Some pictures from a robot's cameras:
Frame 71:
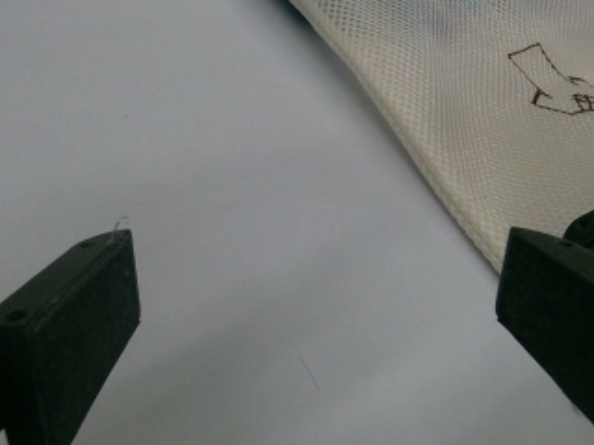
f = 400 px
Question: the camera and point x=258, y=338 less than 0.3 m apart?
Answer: Yep.

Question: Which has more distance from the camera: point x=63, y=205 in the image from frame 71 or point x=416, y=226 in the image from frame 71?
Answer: Point x=416, y=226 in the image from frame 71.

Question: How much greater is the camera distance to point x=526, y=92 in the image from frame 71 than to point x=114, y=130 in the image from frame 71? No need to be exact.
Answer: 0.07 m.

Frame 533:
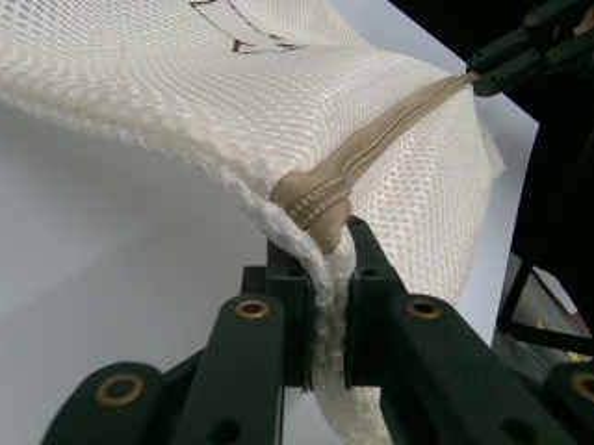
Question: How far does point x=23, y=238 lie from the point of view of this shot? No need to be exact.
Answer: 0.11 m.

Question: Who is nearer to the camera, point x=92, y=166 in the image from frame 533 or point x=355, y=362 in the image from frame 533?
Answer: Point x=355, y=362 in the image from frame 533.

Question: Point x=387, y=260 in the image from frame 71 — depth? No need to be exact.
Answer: 0.17 m.

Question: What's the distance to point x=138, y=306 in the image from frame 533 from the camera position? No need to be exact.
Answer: 0.12 m.

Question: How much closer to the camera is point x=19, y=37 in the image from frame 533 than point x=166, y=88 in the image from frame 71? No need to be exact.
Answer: 0.09 m.

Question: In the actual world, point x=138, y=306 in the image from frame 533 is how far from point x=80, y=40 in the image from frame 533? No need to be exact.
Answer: 0.10 m.

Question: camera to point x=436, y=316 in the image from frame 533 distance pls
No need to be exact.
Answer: 0.07 m.

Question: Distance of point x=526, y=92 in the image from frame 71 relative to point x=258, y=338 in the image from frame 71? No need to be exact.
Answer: 0.23 m.

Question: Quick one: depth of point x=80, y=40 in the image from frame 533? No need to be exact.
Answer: 0.14 m.

